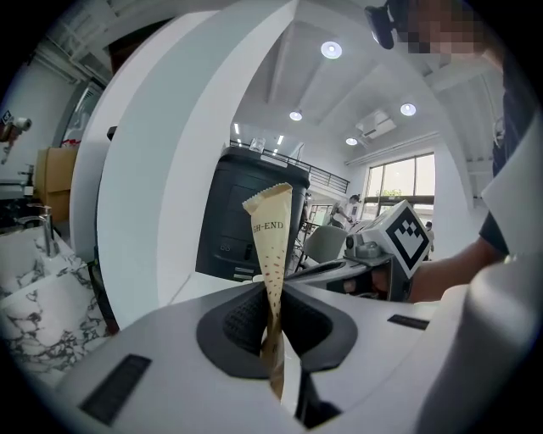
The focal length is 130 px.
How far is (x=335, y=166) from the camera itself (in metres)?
5.803

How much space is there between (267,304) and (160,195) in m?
0.235

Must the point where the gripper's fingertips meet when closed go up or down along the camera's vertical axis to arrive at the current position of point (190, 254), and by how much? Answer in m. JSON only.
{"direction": "down", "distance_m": 0.063}

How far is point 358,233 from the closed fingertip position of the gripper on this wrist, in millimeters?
133

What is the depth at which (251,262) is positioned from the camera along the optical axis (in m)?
0.640

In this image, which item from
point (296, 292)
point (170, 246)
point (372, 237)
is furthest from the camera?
point (170, 246)

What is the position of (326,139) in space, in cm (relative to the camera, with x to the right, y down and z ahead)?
(270.5, -381.0, 533.6)

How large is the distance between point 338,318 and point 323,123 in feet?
21.856

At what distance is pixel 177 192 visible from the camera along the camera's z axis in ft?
0.738

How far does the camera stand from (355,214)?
5.463 metres

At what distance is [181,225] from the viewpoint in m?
0.270

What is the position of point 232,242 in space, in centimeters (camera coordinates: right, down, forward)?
(-18.6, 11.7, 60.9)

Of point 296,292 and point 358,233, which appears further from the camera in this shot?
point 358,233

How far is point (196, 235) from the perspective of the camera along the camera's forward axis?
1.262ft

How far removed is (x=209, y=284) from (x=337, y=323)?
1.439 feet

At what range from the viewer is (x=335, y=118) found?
13.558ft

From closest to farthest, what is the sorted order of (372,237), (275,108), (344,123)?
(372,237) → (344,123) → (275,108)

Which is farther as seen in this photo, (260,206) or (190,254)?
(190,254)

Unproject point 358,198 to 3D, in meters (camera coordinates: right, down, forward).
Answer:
(4.124, -0.907, 5.274)

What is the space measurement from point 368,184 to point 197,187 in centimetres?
696.6

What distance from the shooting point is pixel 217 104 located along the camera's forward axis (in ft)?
0.797

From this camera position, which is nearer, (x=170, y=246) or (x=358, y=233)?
(x=358, y=233)

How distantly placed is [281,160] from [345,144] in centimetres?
701.8

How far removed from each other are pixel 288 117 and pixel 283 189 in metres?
6.597

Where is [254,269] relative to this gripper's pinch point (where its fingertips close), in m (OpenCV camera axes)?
(-0.088, 0.222, 0.538)

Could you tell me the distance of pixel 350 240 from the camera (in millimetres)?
169

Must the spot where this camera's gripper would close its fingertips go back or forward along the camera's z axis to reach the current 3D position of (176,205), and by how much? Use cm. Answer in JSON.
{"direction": "forward", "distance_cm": 12.4}
